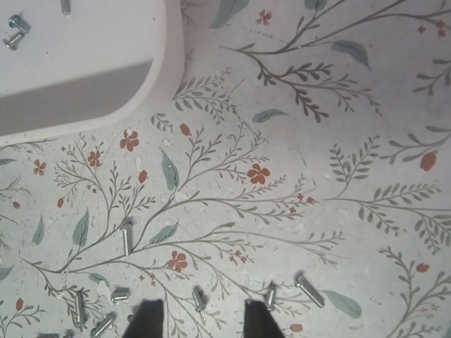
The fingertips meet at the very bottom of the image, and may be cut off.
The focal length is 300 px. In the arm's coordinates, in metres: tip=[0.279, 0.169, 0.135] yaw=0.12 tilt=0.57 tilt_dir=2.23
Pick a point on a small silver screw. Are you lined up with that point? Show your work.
Small silver screw: at (108, 320)
Going straight down, the gripper lands at: (259, 228)
Error right in the picture: about -0.120 m
Error up in the picture: about -0.077 m
Picture right, in the arm's axes = (cos(yaw), sin(yaw)) = (cos(0.12), sin(0.12)) = (0.993, 0.120)
Picture up, in the arm's axes = (-sin(yaw), cos(yaw)) = (-0.120, 0.993)
Move = error right * picture right + error up * picture up = -0.120 * (0.993, 0.120) + (-0.077) * (-0.120, 0.993) = (-0.110, -0.091) m
New position = tip + move = (0.279, 0.169) + (-0.110, -0.091) = (0.169, 0.078) m
Distance to move = sqrt((-0.110)^2 + (-0.091)^2) = 0.143 m
Lined up (within 0.02 m)? 0.143 >= 0.02, so no
